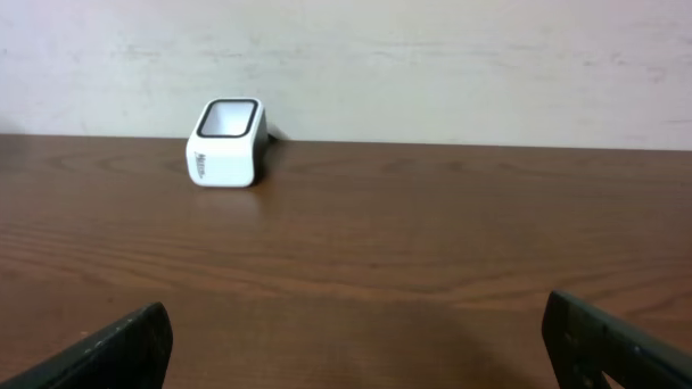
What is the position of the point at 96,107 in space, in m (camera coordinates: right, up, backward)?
(-0.435, 0.152, -0.642)

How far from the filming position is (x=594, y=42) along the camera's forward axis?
0.502 meters

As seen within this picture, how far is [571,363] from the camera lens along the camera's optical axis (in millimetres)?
84

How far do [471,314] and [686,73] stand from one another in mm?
501

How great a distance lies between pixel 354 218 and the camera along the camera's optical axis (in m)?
0.426

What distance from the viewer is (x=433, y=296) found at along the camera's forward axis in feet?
1.060

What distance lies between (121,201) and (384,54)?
411 mm

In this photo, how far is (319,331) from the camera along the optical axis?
0.294 m

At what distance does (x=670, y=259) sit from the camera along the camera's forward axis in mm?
355

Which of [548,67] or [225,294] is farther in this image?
[548,67]

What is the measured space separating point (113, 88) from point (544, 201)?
0.684 metres

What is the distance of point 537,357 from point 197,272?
11.85 inches

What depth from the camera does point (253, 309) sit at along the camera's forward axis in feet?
1.029

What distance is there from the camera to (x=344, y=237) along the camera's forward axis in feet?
1.308

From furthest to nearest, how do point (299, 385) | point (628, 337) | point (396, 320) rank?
point (396, 320) > point (299, 385) > point (628, 337)

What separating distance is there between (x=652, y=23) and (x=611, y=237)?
31.4cm

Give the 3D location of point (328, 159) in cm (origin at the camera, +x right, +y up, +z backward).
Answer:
(-2.7, 5.2, -56.1)

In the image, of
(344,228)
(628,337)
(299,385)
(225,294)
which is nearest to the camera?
(628,337)

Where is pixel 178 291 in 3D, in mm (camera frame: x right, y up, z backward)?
(-152, -88, -334)

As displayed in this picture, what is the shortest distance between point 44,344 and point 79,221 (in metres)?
0.186

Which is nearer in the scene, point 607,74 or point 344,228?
point 344,228

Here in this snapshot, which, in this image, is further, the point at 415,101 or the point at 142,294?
the point at 415,101

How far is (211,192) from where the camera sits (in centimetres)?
48.4
